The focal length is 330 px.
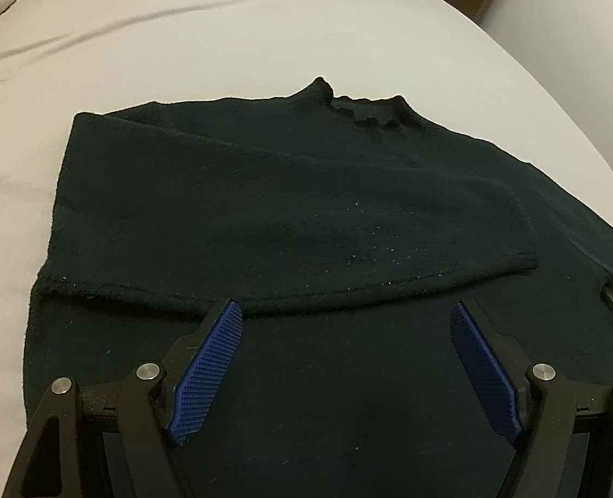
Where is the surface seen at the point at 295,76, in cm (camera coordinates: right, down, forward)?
(-1.6, -19.2, 33.7)

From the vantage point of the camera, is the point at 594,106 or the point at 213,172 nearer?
the point at 213,172

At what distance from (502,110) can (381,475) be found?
542 millimetres

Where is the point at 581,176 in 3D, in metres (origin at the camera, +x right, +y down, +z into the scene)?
(0.455, -0.110, 0.398)

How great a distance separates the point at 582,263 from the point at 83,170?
0.46 m

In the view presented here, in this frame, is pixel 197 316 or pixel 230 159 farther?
pixel 230 159

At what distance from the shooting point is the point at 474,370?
0.09 metres

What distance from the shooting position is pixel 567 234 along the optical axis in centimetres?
27.9

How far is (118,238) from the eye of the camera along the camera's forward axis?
0.600 ft

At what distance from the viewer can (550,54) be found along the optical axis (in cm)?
117.6

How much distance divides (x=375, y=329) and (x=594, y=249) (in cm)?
30.3

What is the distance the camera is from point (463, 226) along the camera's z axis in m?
0.25

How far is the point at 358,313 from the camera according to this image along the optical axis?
0.20 meters

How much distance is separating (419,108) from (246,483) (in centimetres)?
40.5

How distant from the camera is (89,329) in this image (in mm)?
153

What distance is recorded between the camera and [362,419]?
0.16 metres

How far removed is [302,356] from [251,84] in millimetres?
270

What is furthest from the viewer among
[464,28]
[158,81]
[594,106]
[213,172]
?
[594,106]

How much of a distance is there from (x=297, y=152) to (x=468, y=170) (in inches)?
6.93

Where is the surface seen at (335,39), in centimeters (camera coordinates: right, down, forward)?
(3.6, -31.6, 42.9)

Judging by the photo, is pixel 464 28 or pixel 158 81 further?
pixel 464 28

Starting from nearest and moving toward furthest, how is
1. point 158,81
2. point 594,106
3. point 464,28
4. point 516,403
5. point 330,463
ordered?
point 516,403
point 330,463
point 158,81
point 464,28
point 594,106

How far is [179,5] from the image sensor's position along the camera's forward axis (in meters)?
0.40
